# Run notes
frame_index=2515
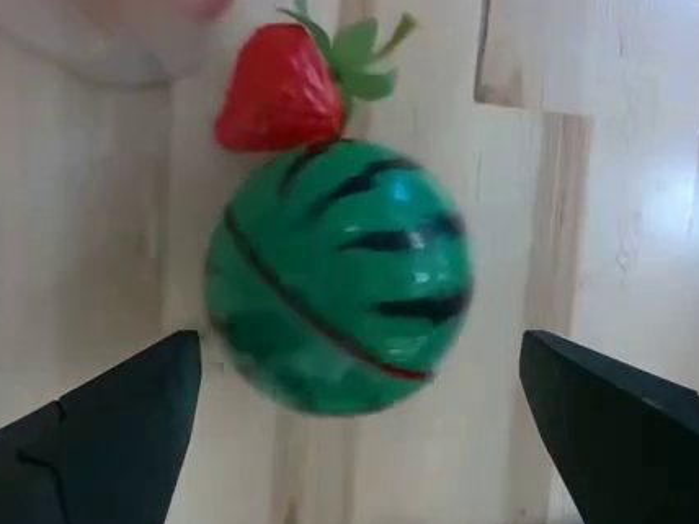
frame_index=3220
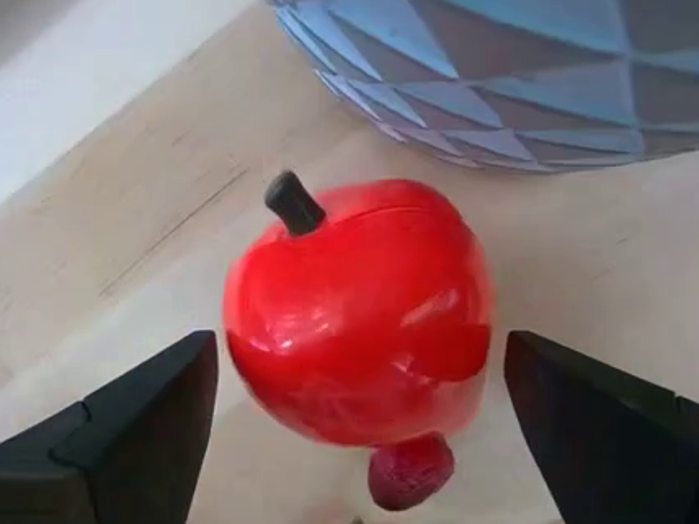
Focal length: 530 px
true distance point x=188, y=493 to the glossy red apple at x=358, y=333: 4 cm
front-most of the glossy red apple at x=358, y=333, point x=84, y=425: Point x=84, y=425
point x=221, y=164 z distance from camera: 15 cm
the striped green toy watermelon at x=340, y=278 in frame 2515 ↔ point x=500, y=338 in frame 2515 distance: 9 cm
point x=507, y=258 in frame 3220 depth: 15 cm
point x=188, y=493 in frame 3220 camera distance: 9 cm
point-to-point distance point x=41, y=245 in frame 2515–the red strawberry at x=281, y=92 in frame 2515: 8 cm
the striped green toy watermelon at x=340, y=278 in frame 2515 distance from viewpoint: 10 cm
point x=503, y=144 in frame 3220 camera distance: 8 cm
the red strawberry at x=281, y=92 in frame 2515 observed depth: 12 cm
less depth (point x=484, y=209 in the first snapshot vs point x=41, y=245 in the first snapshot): Point x=41, y=245 in the first snapshot
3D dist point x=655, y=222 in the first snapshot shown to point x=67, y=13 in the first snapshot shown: 19 cm
